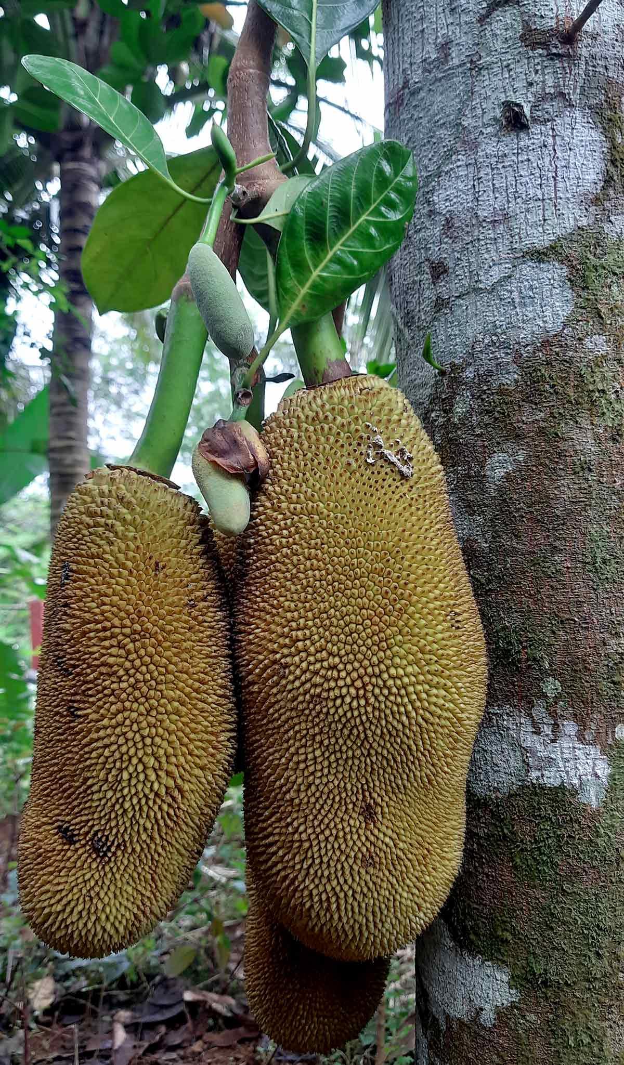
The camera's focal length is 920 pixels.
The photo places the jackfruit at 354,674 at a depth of 57.4 centimetres.
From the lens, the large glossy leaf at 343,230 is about 66.0 centimetres away.
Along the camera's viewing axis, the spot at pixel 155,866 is 57.8 centimetres out.
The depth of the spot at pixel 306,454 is 62.6 centimetres.
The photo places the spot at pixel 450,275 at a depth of 69.1 centimetres.
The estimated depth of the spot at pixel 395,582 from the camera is 58.8 centimetres.
